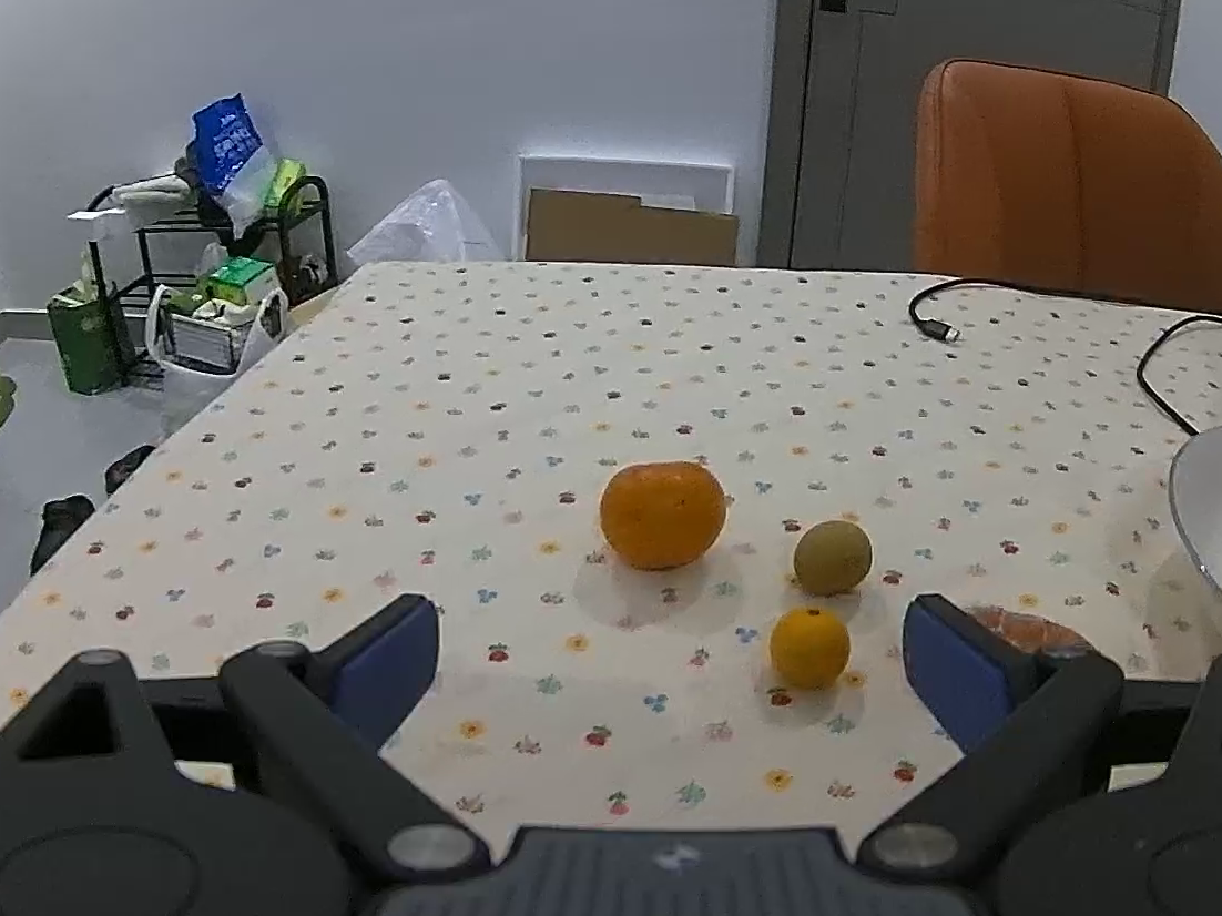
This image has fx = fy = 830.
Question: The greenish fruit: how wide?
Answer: 28 mm.

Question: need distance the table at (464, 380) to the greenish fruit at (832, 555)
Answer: 220 mm.

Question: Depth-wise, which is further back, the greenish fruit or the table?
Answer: The table.

